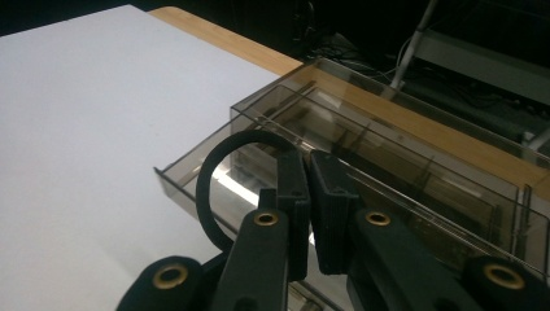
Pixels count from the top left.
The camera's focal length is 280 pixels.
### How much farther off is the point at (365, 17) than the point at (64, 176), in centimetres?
Approximately 139.3 centimeters

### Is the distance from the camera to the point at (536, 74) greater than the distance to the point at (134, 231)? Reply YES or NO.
YES

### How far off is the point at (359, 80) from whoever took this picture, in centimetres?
Approximately 26.7 centimeters

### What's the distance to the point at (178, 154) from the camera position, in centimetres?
Approximately 30.9 centimeters

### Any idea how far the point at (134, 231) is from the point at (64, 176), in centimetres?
Approximately 10.2 centimeters

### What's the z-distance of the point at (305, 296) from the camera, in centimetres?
Approximately 14.1 centimeters

